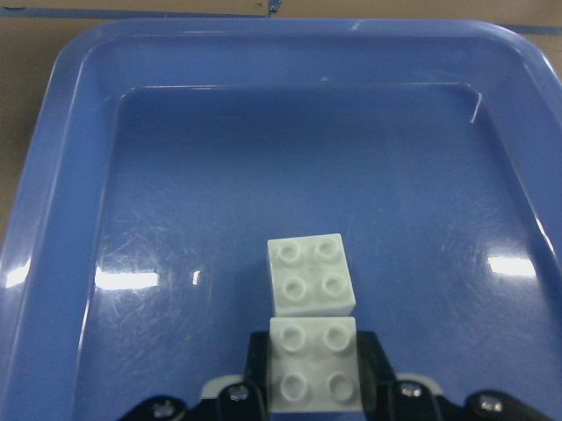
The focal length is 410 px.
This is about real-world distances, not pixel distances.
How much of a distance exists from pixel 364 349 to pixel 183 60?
7.20 inches

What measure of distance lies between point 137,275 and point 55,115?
0.084 m

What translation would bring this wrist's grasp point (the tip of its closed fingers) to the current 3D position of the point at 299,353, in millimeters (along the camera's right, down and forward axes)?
(-6, -8, -16)

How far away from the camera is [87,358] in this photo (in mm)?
163

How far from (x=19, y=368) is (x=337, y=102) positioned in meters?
0.200

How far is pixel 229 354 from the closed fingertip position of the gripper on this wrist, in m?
0.035

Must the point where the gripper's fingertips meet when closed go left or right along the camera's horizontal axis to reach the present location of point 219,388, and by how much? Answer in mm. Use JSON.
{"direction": "left", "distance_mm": 30}

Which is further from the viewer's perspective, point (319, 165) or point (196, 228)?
point (319, 165)

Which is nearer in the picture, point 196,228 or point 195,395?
point 195,395

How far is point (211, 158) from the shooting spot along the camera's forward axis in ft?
0.711

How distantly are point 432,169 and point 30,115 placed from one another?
22.5cm

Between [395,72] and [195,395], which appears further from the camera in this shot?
[395,72]

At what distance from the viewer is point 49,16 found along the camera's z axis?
271 millimetres

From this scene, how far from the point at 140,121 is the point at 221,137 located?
0.047m

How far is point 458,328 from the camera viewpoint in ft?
0.581

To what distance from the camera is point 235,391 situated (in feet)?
0.370

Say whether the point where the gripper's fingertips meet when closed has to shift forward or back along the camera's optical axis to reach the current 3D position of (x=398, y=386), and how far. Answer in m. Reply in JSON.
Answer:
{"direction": "back", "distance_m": 0.047}

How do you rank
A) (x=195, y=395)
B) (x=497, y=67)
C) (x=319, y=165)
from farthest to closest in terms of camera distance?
(x=497, y=67) → (x=319, y=165) → (x=195, y=395)

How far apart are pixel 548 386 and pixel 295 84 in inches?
7.80

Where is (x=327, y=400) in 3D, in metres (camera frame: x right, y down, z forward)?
(0.014, 0.064, 0.135)

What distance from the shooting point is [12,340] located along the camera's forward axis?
13.9 centimetres

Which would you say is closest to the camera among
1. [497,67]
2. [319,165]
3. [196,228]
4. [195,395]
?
[195,395]

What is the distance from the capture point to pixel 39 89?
0.776 feet

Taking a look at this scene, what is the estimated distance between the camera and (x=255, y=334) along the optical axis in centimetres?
15.0

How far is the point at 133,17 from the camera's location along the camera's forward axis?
274 millimetres

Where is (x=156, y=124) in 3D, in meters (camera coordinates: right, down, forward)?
(-0.072, -0.046, 0.226)

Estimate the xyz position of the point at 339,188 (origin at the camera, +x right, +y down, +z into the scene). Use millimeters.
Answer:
(28, -10, 211)
